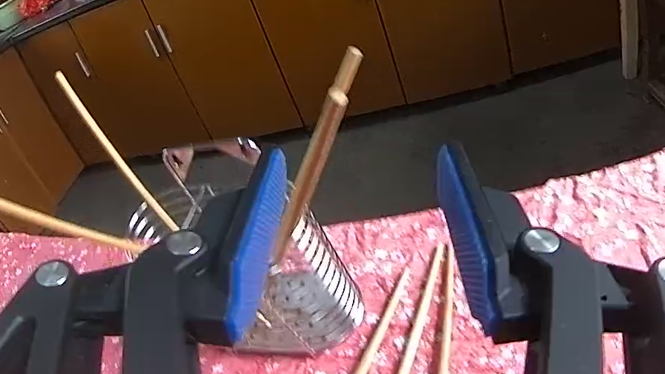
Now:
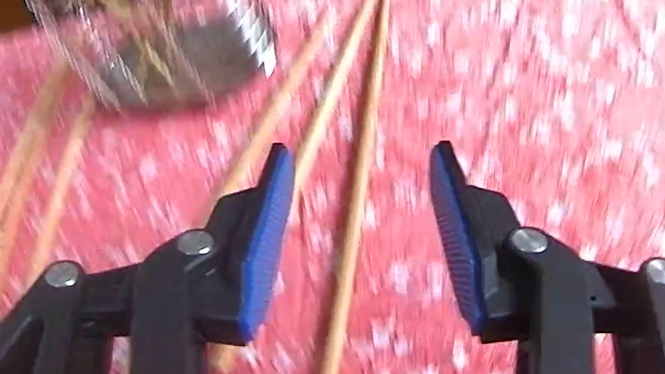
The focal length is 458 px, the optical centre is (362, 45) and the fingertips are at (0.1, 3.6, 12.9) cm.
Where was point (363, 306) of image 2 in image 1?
out of view
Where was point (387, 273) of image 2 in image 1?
out of view
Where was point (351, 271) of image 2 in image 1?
out of view
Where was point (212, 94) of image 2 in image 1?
[311, 345]
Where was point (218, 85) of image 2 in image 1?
[314, 336]
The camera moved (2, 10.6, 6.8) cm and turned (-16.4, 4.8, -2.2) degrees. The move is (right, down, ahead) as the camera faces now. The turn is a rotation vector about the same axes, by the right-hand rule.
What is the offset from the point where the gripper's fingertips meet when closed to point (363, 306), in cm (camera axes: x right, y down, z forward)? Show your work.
Match in image 1: out of view, so can't triangulate
Depth by eye ≈ 17.4 cm
Right of the camera ≈ 0.0 cm
Down from the camera ≈ 11.3 cm
From the fingertips = (right, down, depth) - fingertips = (0.0, 11.3, 17.4) - (0.1, 3.6, 12.9) = (-0.1, 7.7, 4.5) cm
If I closed now, would that point be between the fingertips? no
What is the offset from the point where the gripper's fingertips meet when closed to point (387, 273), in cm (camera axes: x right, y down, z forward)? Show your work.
Match in image 1: out of view, so can't triangulate
Depth by eye ≈ 18.4 cm
Right of the camera ≈ 1.1 cm
Down from the camera ≈ 10.1 cm
From the fingertips = (right, down, depth) - fingertips = (1.1, 10.1, 18.4) - (0.1, 3.6, 12.9) = (1.0, 6.5, 5.5) cm
If I closed now, would that point be between the fingertips? no
